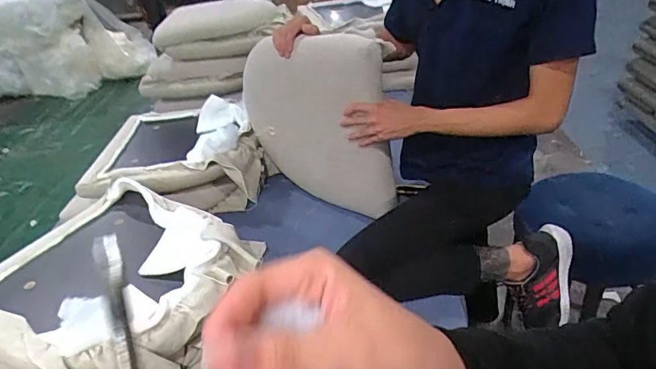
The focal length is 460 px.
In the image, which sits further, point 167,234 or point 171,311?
point 167,234

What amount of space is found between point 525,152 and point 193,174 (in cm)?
81.4

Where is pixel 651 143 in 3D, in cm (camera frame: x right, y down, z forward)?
(160.9, -20.5, 230.0)

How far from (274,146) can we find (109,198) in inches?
17.53

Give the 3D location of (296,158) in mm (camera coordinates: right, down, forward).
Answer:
(-83, -69, 1236)

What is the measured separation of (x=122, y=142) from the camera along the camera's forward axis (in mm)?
1420

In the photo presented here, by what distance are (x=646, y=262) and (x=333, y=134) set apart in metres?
0.939

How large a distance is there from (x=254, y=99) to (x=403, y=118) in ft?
1.570

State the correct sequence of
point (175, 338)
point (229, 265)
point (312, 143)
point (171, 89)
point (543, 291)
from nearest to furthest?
point (175, 338) → point (229, 265) → point (543, 291) → point (312, 143) → point (171, 89)

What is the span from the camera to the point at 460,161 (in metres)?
0.989

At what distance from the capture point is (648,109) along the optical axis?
91.66 inches

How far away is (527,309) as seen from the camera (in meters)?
1.000

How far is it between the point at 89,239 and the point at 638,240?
4.641ft

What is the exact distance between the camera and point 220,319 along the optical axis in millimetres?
213

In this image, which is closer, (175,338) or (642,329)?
(642,329)

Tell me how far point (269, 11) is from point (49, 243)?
4.129ft

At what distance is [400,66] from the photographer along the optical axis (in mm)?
1655

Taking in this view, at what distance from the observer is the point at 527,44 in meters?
0.940

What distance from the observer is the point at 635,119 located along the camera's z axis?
2.387m

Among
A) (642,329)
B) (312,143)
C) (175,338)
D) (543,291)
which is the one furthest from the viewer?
(312,143)

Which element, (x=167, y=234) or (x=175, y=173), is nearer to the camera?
(x=167, y=234)

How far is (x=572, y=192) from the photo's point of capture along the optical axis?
1423 mm

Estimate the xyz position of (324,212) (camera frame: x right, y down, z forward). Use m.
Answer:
(-0.010, 0.074, 1.204)
